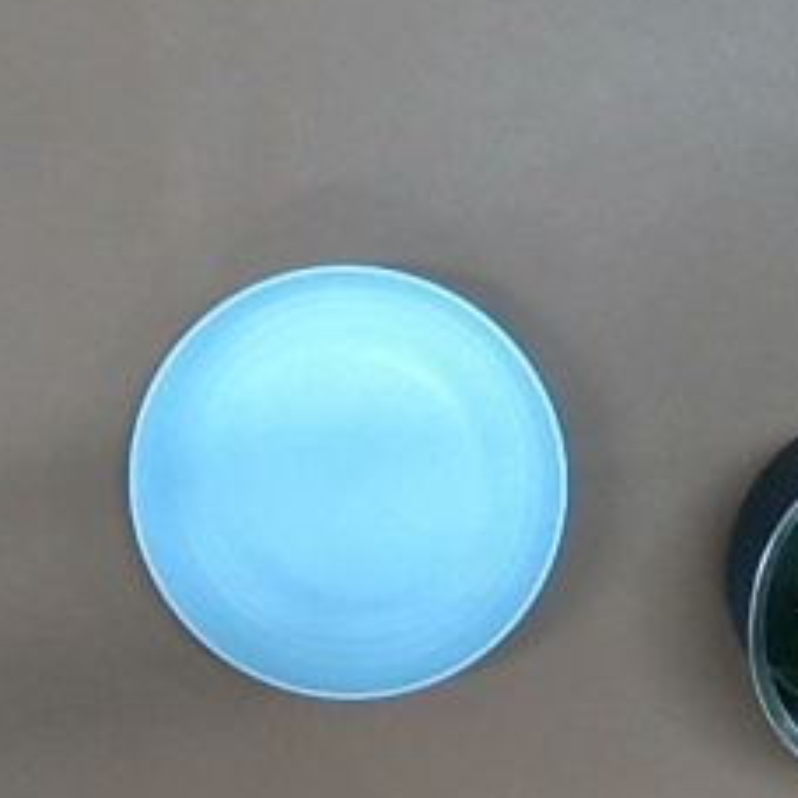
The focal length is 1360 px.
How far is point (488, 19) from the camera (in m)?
0.606
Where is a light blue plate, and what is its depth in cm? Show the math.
Pixel: (344, 484)
Opposite edges: (131, 483), (568, 483)
Size in the image = 568 - 131 = 437 px
Real size ≈ 20.1 cm
Distance from the camera = focal length × real size / size in the image = 1360 × 20.1 / 437 = 62.6 cm
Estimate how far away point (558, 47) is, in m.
0.608
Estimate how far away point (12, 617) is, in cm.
65.3
